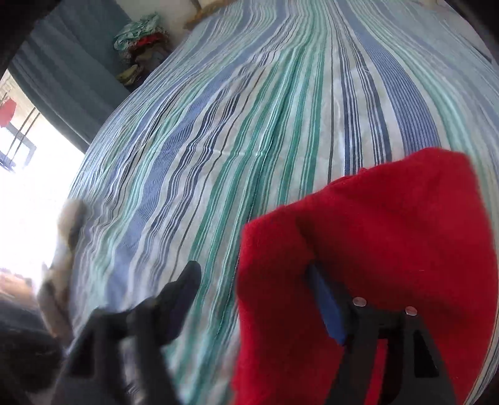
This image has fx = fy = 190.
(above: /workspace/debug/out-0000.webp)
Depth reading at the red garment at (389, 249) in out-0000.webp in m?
0.093 m
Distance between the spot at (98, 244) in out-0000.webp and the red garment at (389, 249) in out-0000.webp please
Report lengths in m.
0.359 m
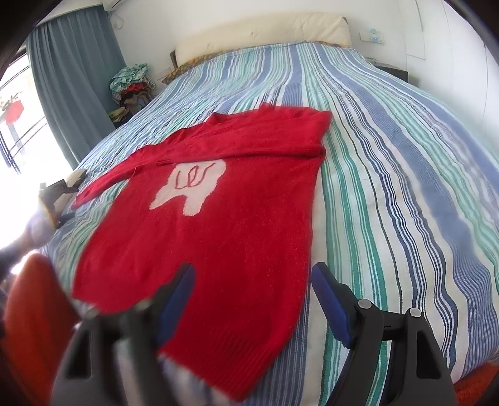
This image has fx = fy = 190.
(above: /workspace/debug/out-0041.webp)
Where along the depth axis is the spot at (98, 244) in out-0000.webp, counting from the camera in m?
0.238 m
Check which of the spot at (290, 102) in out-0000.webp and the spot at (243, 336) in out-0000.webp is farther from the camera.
The spot at (290, 102) in out-0000.webp
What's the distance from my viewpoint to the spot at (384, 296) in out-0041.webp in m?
0.119 m
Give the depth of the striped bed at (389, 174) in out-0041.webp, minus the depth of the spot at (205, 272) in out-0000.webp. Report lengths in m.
0.052 m
